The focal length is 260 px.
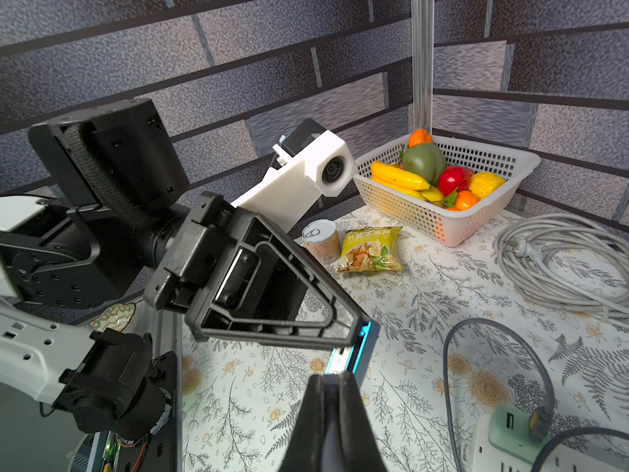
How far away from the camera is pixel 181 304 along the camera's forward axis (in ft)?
0.498

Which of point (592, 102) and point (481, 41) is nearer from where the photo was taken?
point (592, 102)

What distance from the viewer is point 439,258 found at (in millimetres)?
505

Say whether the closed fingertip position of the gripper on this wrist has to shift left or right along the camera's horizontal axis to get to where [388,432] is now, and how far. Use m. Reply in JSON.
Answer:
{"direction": "right", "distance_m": 0.086}

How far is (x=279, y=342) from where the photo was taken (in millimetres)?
139

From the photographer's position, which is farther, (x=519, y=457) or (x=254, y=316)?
(x=519, y=457)

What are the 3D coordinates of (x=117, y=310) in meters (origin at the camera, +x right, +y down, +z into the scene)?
(-0.407, 0.145, 0.569)

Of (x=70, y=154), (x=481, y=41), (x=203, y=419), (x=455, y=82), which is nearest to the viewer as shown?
(x=70, y=154)

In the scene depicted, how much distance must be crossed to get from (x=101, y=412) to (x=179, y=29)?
1.779 feet

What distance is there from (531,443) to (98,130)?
394 mm

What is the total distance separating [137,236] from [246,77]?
1.454 feet

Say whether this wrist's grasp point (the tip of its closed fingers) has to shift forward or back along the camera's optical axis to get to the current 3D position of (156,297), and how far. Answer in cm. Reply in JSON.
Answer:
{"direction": "forward", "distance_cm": 4.4}

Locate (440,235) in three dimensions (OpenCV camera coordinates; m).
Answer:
(0.250, -0.001, 0.507)

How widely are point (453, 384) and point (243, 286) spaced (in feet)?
1.079

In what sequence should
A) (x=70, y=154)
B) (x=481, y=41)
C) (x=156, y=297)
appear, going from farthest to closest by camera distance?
1. (x=481, y=41)
2. (x=70, y=154)
3. (x=156, y=297)

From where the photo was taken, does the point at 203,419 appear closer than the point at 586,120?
Yes

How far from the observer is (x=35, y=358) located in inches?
11.20

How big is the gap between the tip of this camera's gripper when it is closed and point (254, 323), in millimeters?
61

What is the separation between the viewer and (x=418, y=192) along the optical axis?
22.21 inches

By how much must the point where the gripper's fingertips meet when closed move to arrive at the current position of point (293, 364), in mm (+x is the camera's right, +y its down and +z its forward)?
(-37, 138, 321)

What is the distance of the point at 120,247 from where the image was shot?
0.681 feet

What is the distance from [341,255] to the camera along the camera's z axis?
537mm

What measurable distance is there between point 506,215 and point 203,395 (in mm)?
660

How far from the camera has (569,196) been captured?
0.484 meters

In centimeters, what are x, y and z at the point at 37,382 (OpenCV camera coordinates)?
(-28.4, 14.1, 28.5)

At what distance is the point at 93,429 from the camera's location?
0.327 metres

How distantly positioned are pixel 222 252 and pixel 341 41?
23.61 inches
